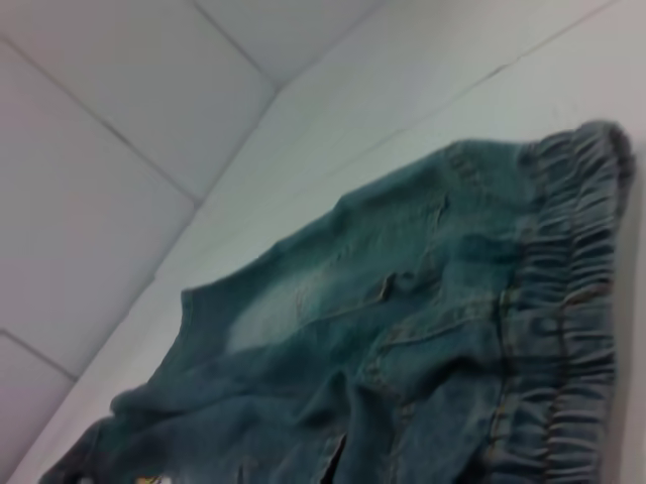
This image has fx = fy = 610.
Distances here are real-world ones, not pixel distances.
Prompt: What's the as-the-crow-flies distance from the spot at (121, 23) to the spot at (94, 66)?
Response: 11.8 cm.

Prompt: What's the as-the-crow-flies distance from the spot at (560, 246) to the spot at (38, 230)?
Response: 88.1 cm.

Prompt: What's the as-the-crow-flies distance from the spot at (402, 157) to the spot at (135, 19)?
Response: 83.6 cm.

Prompt: Judge whether the spot at (38, 230) lies more than 200 cm away from the camera.
Response: No.

